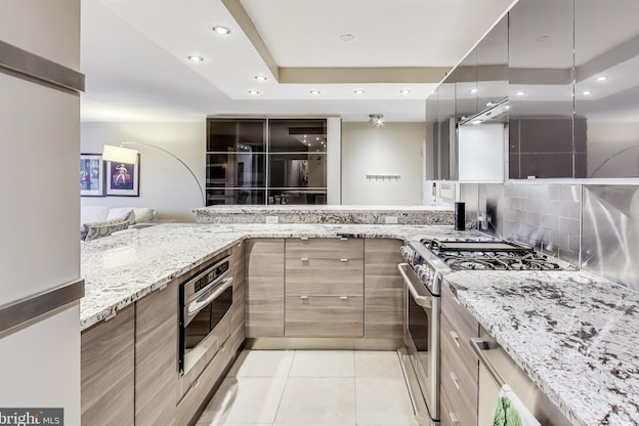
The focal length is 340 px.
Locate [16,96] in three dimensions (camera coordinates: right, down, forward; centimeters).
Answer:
(-54, -21, 61)

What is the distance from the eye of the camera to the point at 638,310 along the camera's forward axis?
3.46 feet

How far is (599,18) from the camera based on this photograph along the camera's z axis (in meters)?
1.02

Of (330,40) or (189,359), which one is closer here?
(189,359)

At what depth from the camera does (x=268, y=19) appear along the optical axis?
2.41 metres

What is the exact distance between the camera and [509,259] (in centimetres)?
167

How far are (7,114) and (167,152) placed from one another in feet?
19.9

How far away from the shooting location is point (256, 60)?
2.76m

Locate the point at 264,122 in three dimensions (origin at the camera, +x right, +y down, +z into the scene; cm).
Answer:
(-89, -148, 551)

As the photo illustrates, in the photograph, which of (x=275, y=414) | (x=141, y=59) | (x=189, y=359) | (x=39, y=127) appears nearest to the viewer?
(x=39, y=127)

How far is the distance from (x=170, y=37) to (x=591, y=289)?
2.73 meters

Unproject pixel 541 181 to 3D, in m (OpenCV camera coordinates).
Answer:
(0.89, -0.13, 1.35)

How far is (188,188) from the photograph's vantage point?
6.29 m

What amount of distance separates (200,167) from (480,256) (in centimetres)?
556

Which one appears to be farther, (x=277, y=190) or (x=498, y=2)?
(x=277, y=190)

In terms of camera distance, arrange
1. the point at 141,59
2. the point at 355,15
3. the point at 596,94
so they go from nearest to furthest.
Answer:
the point at 596,94 < the point at 355,15 < the point at 141,59

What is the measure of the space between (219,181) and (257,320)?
3576 mm

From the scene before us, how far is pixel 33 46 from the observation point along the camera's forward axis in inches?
25.0

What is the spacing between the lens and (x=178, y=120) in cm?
609

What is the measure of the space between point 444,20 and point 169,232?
2.60 metres

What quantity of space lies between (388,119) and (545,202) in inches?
164

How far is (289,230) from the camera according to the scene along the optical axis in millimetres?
2771

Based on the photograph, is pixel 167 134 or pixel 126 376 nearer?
pixel 126 376
